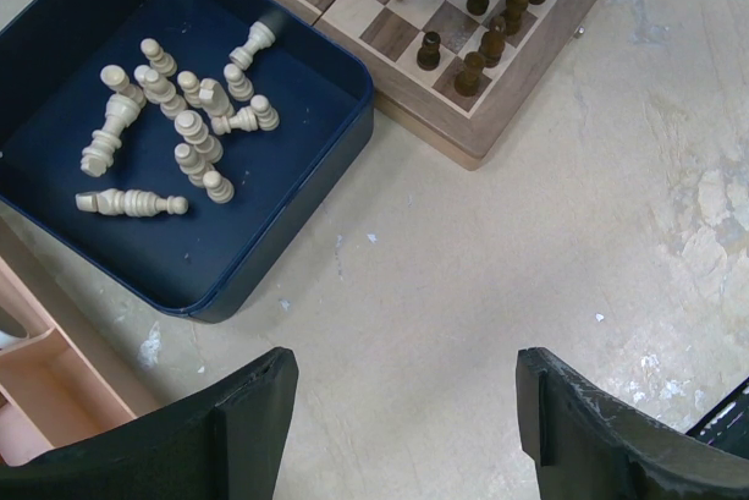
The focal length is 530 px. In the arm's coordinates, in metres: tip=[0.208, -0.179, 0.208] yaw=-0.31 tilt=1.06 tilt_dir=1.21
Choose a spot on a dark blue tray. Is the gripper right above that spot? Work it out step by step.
Dark blue tray: at (12, 117)
Spot straight below the gripper: (395, 378)
Offset right in the image ≈ -0.243 m
Offset up in the image ≈ 0.156 m
Image right, in the arm's axes = (cos(yaw), sin(yaw)) = (cos(-0.31), sin(-0.31)) = (0.952, -0.305)
Image up, in the arm's axes = (-sin(yaw), cos(yaw)) = (0.305, 0.952)
Move = offset right × image right + offset up × image up = -0.243 × (0.952, -0.305) + 0.156 × (0.305, 0.952) = (-0.184, 0.223) m
Goal = tip + move = (0.208, -0.179) + (-0.184, 0.223) = (0.024, 0.044) m
Distance to move = √((-0.184)² + 0.223²) = 0.289 m
Lined up (within 0.02 m)? 0.289 ≥ 0.02, so no
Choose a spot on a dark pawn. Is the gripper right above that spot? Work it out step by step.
Dark pawn: at (430, 42)
Spot straight below the gripper: (395, 378)
Offset right in the image ≈ 0.017 m
Offset up in the image ≈ 0.215 m
Image right, in the arm's axes = (cos(yaw), sin(yaw)) = (cos(-0.31), sin(-0.31)) = (0.952, -0.305)
Image up, in the arm's axes = (-sin(yaw), cos(yaw)) = (0.305, 0.952)
Move = offset right × image right + offset up × image up = 0.017 × (0.952, -0.305) + 0.215 × (0.305, 0.952) = (0.082, 0.199) m
Goal = tip + move = (0.208, -0.179) + (0.082, 0.199) = (0.290, 0.020) m
Distance to move = √(0.082² + 0.199²) = 0.215 m
Lined up (within 0.02 m)? 0.215 ≥ 0.02, so no
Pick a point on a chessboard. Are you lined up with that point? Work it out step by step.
Chessboard: at (376, 23)
Spot straight below the gripper: (395, 378)
Offset right in the image ≈ -0.019 m
Offset up in the image ≈ 0.233 m
Image right, in the arm's axes = (cos(yaw), sin(yaw)) = (cos(-0.31), sin(-0.31)) = (0.952, -0.305)
Image up, in the arm's axes = (-sin(yaw), cos(yaw)) = (0.305, 0.952)
Move = offset right × image right + offset up × image up = -0.019 × (0.952, -0.305) + 0.233 × (0.305, 0.952) = (0.053, 0.228) m
Goal = tip + move = (0.208, -0.179) + (0.053, 0.228) = (0.261, 0.049) m
Distance to move = √(0.053² + 0.228²) = 0.234 m
Lined up (within 0.02 m)? 0.234 ≥ 0.02, so no
